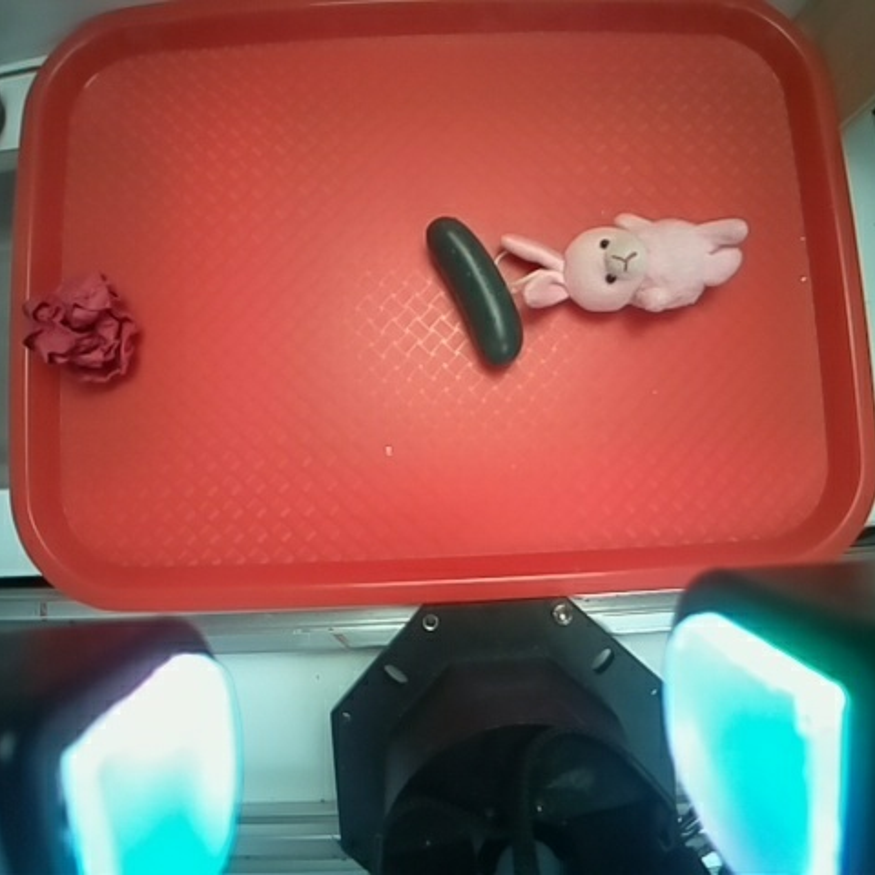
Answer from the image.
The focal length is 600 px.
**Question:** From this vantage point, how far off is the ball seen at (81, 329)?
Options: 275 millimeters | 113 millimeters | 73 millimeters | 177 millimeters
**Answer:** 275 millimeters

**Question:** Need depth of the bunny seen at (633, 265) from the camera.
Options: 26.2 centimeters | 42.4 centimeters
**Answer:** 26.2 centimeters

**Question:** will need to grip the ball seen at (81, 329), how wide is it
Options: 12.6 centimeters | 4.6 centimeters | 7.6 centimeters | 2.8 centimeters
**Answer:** 4.6 centimeters

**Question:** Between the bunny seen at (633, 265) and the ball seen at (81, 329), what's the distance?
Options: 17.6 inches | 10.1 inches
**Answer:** 10.1 inches

